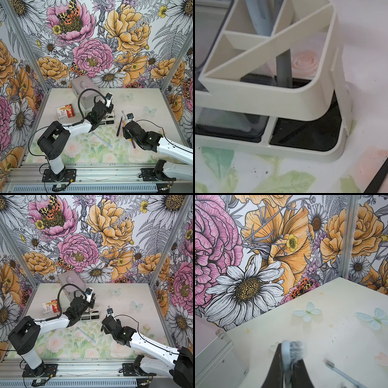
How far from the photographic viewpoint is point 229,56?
205mm

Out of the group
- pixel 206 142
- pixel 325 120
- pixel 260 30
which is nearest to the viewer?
pixel 260 30

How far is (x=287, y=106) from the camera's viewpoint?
18.3 cm

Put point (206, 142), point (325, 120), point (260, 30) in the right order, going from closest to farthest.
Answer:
1. point (260, 30)
2. point (325, 120)
3. point (206, 142)

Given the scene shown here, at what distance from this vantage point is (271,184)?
0.864 feet

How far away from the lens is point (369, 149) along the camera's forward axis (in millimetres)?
251

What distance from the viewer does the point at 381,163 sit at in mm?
240

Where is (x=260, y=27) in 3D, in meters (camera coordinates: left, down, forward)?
(0.019, -0.046, 0.223)

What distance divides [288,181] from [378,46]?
184 mm

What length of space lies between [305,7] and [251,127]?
118 mm

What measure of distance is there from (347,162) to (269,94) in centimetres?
11.5

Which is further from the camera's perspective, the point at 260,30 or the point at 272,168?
the point at 272,168

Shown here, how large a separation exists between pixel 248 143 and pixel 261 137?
0.013m

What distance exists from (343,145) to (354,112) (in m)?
0.042

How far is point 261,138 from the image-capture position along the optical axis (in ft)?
0.899

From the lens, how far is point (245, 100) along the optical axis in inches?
7.59

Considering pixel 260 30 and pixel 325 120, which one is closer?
pixel 260 30

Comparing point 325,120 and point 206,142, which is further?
point 206,142

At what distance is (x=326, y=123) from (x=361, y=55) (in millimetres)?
102

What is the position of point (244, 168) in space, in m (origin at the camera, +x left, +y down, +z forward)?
(0.043, 0.068, 0.280)

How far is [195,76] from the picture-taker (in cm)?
19.7

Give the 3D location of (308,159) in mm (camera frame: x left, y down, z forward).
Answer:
(-16, 60, 264)

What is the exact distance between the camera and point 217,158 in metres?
0.295
